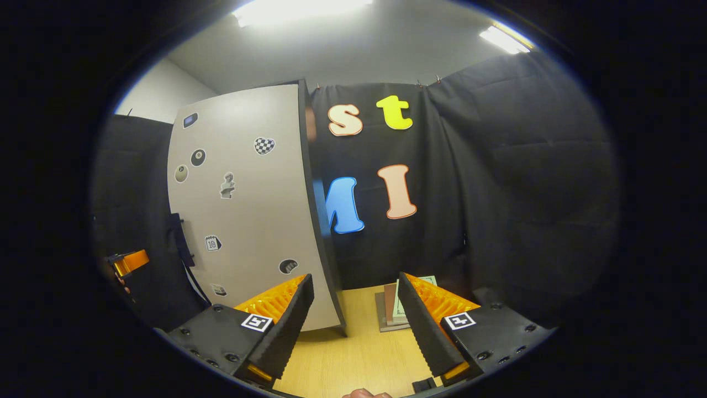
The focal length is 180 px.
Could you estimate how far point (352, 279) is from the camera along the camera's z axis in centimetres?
88.3

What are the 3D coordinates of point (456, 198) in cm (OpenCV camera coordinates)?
(55.3, -3.2, 83.9)

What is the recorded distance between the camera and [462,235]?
0.816 m

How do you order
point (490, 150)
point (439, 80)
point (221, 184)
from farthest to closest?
point (439, 80), point (490, 150), point (221, 184)

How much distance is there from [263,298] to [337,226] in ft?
2.510

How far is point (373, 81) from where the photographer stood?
3.086 feet

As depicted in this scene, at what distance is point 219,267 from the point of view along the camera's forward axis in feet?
1.057

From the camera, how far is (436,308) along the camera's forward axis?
8.4 centimetres

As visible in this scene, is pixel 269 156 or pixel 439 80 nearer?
pixel 269 156

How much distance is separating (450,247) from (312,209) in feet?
2.728

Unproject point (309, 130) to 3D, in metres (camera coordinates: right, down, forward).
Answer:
(-0.119, -0.222, 0.429)

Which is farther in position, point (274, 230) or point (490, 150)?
point (490, 150)

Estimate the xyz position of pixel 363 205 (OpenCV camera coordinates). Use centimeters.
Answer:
(5.0, 1.1, 89.6)

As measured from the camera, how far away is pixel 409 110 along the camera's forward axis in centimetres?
94.5

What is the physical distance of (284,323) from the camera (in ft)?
0.232

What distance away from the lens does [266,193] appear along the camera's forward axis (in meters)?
0.361

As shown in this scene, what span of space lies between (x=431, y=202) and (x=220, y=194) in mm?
954

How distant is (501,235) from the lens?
1.911 feet

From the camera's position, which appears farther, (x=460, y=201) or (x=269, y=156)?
(x=460, y=201)

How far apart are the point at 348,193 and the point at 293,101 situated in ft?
1.870

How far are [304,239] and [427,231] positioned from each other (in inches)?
30.17

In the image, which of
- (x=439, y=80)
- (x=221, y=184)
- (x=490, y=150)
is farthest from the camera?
(x=439, y=80)

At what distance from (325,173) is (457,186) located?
703 millimetres
